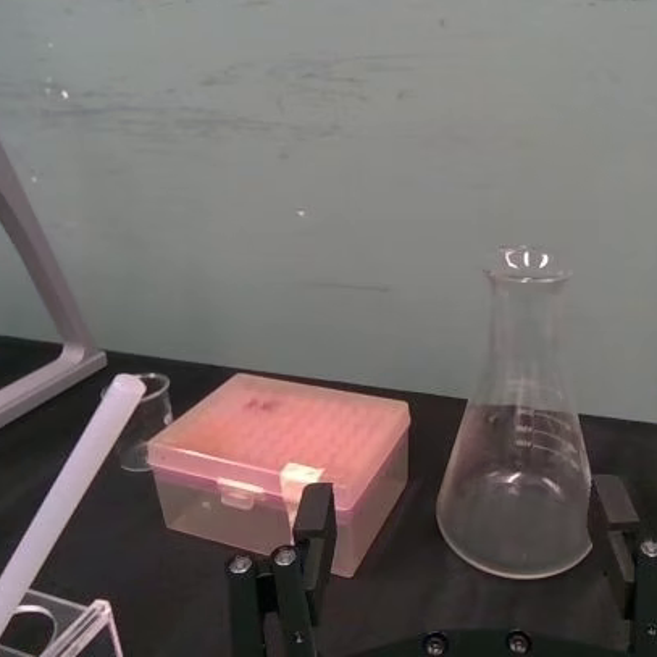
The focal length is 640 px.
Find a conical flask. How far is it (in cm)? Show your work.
Pixel: (515, 439)
Edge pixels: (507, 249), (515, 578)
Apparent span = √((515 - 507)² + (578 - 249)²) = 329 px
Physical span ≈ 15.8 cm
Depth = focal length · physical span / apparent span = 640 · 15.8 / 329 = 30.7 cm
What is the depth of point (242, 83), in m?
0.718
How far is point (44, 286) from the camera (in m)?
0.473
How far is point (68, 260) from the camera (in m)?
0.885
